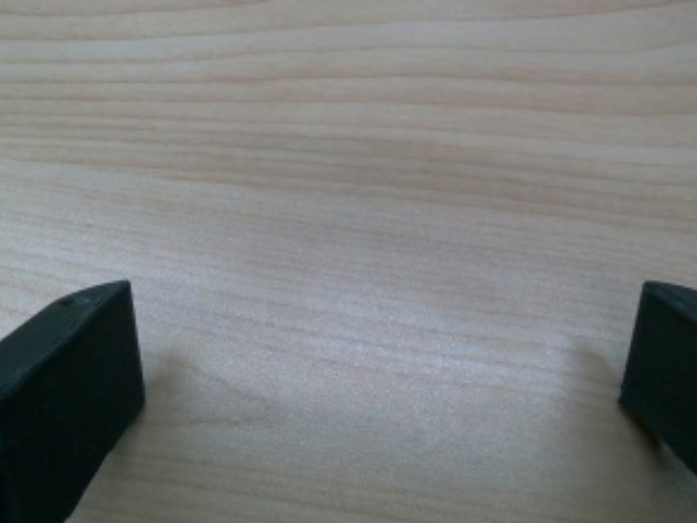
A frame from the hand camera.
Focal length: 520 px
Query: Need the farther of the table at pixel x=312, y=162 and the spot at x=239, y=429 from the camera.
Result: The table at pixel x=312, y=162
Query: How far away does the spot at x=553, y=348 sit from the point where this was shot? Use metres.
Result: 0.104 m
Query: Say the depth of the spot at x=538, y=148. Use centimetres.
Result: 12.7 cm
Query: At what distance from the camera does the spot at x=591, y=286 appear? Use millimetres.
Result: 110 mm
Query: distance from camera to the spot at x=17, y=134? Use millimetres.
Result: 127 mm
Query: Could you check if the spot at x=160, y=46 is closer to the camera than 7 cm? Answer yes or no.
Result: No
